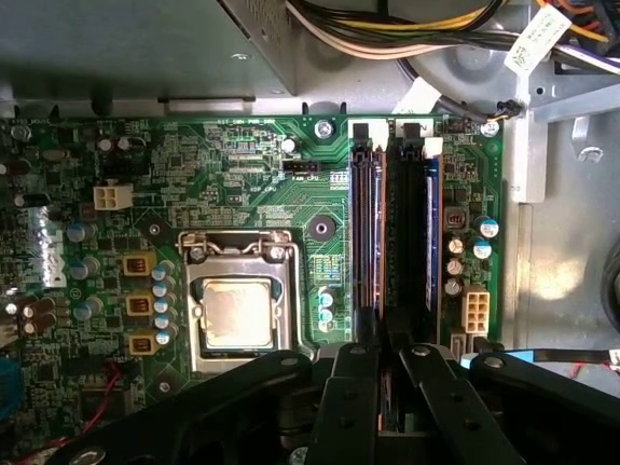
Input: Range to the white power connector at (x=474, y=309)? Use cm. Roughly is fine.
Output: 18 centimetres.
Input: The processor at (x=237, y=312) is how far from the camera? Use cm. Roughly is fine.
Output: 19 centimetres.
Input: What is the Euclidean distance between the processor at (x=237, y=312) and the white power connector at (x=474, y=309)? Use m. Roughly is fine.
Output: 0.10 metres.
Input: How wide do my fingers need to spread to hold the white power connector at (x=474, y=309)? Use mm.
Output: 12 millimetres.
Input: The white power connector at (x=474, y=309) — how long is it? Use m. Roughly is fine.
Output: 0.02 metres.
